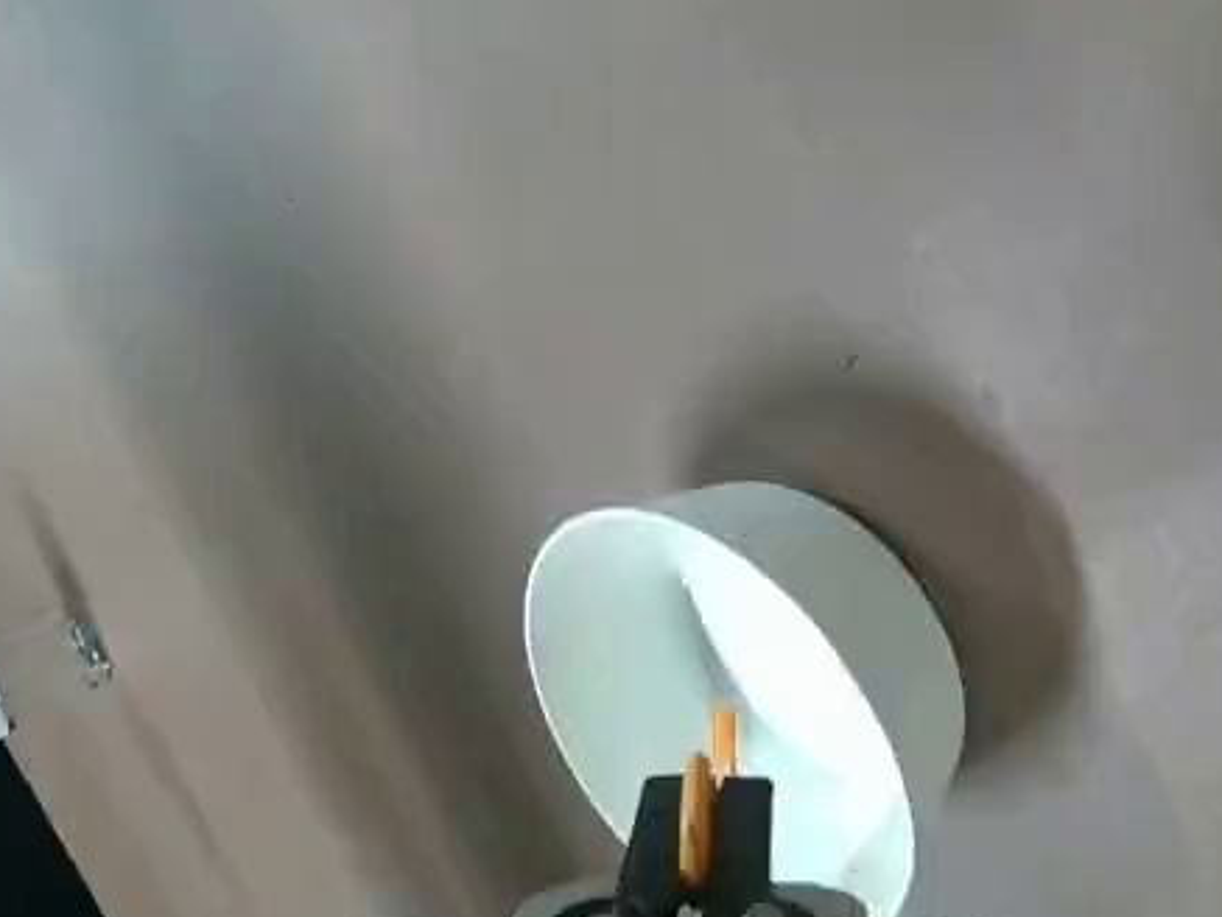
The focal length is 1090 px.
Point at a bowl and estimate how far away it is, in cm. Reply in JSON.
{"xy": [739, 669], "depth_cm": 30.0}
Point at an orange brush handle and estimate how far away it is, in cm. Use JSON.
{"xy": [700, 795], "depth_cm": 14.0}
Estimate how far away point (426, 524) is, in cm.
38.7
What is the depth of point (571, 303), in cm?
29.2
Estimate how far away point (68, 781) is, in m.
0.974
